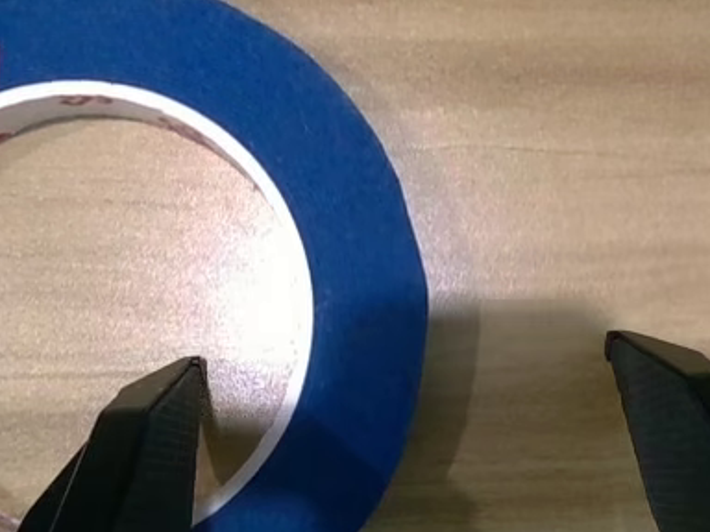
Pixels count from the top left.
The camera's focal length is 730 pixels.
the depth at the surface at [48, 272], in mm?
150 millimeters
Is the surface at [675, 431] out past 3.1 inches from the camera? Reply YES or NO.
YES
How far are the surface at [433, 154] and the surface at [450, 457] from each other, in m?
0.065 meters
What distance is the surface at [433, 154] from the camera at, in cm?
15.9 centimeters
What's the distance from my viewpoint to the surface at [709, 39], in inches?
6.5 inches
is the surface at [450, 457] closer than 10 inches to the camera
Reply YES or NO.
YES
